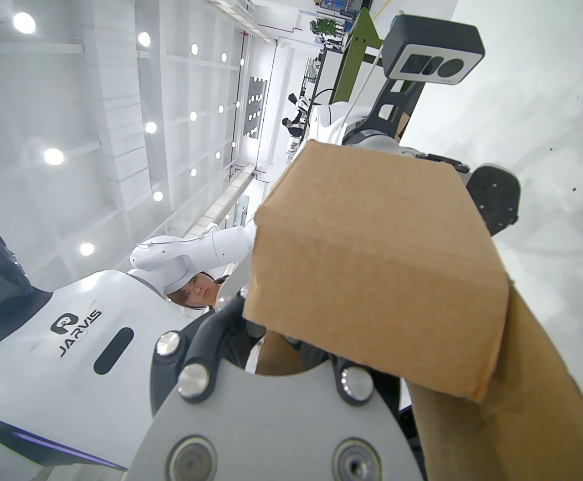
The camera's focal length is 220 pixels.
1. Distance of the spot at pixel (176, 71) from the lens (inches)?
169.3 inches
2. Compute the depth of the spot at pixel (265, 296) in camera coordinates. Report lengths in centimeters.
6.2 centimeters
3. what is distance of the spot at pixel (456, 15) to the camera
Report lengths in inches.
14.5 inches
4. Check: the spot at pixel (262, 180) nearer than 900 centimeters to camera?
yes
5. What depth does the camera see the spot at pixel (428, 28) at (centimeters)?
13.6 centimeters
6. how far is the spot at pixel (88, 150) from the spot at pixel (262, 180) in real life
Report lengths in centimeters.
415.3 centimeters
